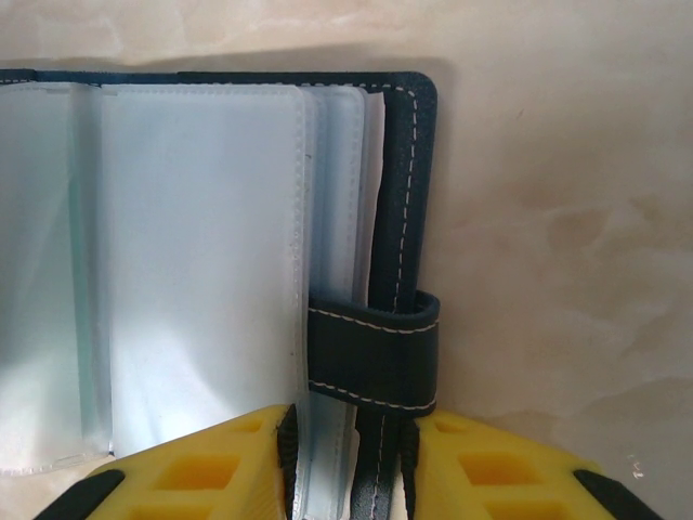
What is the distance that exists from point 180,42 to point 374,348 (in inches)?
3.25

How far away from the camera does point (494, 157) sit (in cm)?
8.0

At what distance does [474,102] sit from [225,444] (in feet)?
0.25

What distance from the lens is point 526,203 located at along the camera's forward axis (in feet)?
0.26

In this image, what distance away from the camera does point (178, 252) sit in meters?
0.09

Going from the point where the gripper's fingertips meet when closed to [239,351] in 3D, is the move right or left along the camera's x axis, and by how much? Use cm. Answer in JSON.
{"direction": "left", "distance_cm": 2.3}

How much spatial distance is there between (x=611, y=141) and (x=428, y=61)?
0.04 metres

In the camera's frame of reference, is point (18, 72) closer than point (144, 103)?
No

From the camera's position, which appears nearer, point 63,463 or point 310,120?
point 310,120

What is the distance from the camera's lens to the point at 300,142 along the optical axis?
7.8 centimetres

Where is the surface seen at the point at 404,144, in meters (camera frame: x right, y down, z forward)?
(0.011, -0.022, 0.078)

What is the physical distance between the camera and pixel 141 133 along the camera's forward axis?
9.2cm

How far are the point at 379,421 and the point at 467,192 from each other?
0.05 meters

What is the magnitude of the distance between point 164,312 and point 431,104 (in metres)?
0.07

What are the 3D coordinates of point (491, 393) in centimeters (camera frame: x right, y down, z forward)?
(3.0, 2.7, 8.7)

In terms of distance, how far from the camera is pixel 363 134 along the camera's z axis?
76mm

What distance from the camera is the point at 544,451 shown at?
2.71 inches

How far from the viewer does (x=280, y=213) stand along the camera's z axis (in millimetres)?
81

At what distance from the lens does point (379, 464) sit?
3.60 inches

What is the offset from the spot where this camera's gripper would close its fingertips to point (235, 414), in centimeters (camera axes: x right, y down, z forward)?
(-2.5, -0.2, 0.1)

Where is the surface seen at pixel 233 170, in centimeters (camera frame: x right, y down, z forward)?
(-2.2, -1.9, 8.4)

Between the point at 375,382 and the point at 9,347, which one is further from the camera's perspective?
the point at 9,347

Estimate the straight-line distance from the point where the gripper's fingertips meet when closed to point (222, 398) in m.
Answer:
0.03

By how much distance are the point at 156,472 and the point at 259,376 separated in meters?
0.03

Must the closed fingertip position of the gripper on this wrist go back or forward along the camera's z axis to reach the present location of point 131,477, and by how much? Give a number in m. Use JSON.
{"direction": "back", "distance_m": 0.031}
